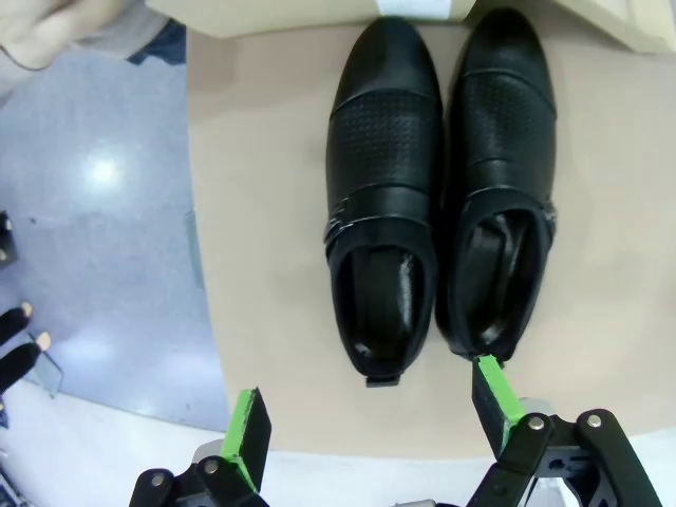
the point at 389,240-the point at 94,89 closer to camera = The point at 389,240
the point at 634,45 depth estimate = 22.0 cm
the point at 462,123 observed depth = 24.8 cm
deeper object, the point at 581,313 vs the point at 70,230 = The point at 70,230
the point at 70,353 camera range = 158.0 cm
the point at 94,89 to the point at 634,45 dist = 163.8 cm
